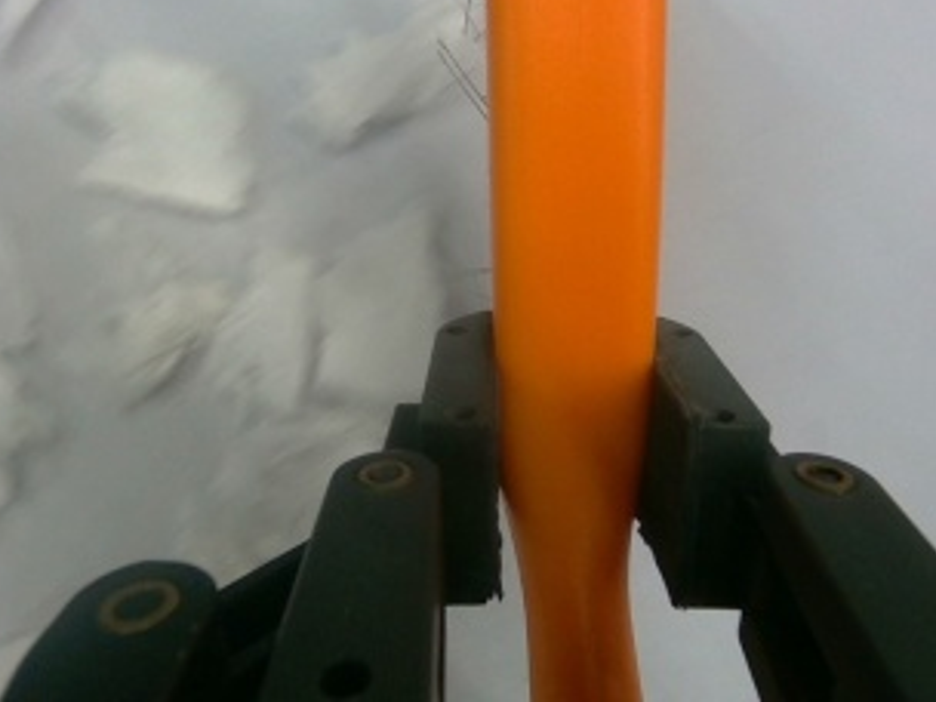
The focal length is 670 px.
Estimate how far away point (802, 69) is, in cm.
21.5
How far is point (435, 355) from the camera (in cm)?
9.3
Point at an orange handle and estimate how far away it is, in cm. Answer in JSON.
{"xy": [574, 26], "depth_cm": 7.8}
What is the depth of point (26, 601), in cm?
17.3
